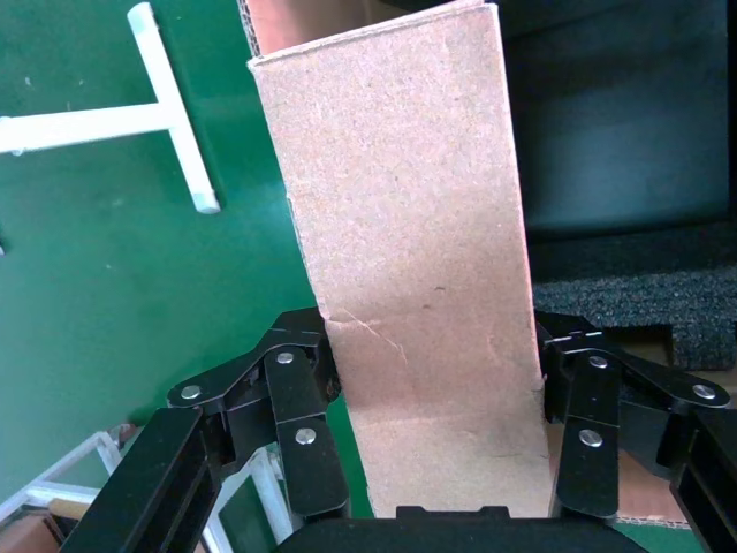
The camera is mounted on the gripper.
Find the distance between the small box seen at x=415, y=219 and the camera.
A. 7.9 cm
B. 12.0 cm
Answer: B.
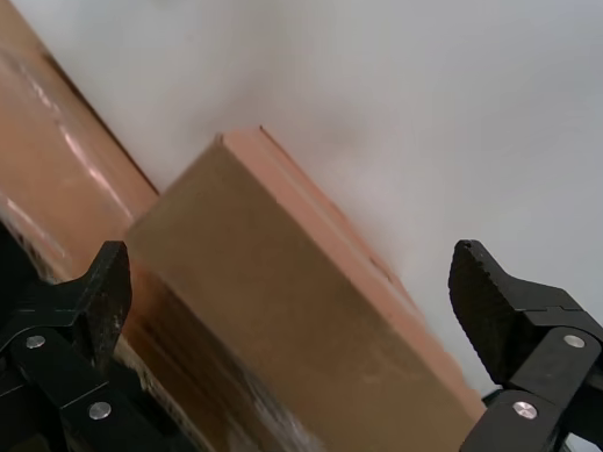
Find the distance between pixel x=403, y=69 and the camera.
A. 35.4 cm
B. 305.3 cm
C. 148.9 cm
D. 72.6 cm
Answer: A.
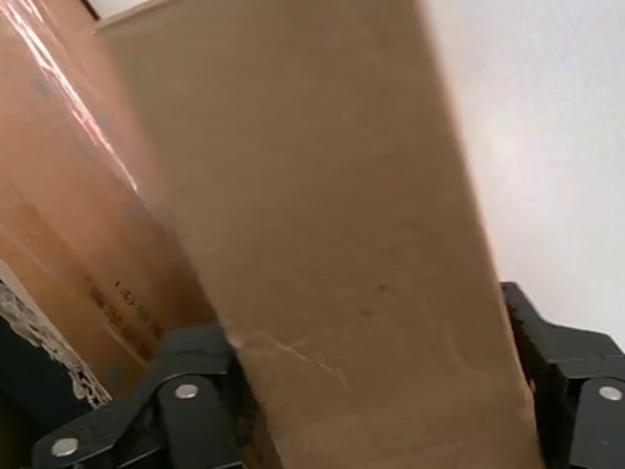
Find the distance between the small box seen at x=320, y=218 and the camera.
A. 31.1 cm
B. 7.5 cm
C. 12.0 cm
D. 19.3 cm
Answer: C.
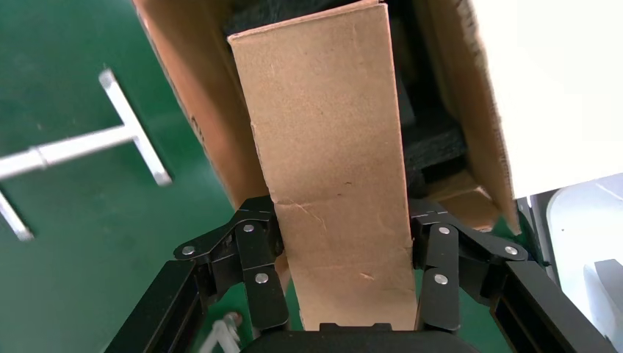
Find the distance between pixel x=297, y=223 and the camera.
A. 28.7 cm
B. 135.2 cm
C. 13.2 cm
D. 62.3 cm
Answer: C.
